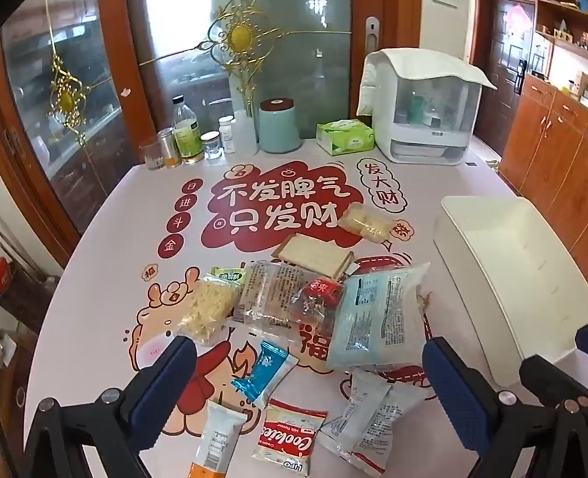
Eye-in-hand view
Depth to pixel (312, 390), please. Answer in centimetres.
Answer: 27.7
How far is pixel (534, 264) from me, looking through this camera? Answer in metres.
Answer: 0.363
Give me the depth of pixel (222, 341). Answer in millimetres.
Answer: 329
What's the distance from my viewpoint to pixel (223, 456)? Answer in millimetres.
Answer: 212
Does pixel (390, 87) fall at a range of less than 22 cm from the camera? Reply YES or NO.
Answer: NO
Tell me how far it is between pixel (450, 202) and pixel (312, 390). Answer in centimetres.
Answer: 34.9
